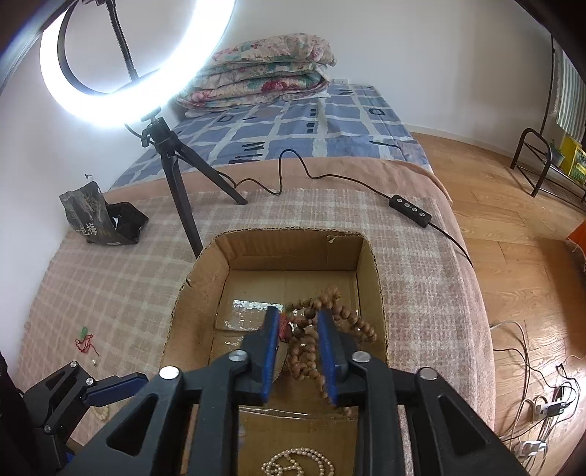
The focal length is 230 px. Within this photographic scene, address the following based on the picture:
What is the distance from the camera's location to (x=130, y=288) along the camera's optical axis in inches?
11.09

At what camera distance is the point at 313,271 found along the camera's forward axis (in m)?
0.259

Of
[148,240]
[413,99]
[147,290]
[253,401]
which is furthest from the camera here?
[413,99]

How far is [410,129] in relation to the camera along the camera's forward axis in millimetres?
1227

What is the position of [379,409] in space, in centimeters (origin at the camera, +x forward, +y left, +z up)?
(5.0, -2.4, -4.4)

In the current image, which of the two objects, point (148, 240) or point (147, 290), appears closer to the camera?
point (147, 290)

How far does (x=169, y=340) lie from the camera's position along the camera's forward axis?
16.4cm

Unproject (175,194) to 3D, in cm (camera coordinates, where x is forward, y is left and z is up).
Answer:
(25.3, 15.3, 7.6)

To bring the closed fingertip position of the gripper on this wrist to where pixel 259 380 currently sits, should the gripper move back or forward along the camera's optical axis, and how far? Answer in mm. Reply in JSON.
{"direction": "back", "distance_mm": 61}

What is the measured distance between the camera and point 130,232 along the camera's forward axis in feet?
1.102

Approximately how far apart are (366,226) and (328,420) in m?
0.242

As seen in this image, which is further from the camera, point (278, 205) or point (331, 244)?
point (278, 205)

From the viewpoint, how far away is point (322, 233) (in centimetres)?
21.9

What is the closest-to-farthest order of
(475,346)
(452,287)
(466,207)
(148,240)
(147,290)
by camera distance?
1. (475,346)
2. (452,287)
3. (147,290)
4. (148,240)
5. (466,207)

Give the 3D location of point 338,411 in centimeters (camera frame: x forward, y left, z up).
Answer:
(16.3, -3.9, -14.0)

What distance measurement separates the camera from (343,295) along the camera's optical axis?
235mm

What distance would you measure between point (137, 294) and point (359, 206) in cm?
36.2

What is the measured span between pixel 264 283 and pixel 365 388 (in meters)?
0.203

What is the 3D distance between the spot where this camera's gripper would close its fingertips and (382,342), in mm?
75

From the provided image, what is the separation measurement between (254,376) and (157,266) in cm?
30.7

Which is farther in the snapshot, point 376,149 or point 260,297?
point 376,149

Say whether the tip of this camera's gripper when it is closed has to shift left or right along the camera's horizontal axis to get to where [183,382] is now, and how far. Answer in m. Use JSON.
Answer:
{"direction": "left", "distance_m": 0.041}

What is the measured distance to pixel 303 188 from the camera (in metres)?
0.370

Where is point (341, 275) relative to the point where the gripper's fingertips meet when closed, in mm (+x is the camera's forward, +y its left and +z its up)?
(122, -51, 12)

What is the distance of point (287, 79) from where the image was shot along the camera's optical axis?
2.449ft

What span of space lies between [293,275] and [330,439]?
0.597 feet

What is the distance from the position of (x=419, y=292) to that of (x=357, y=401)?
0.673ft
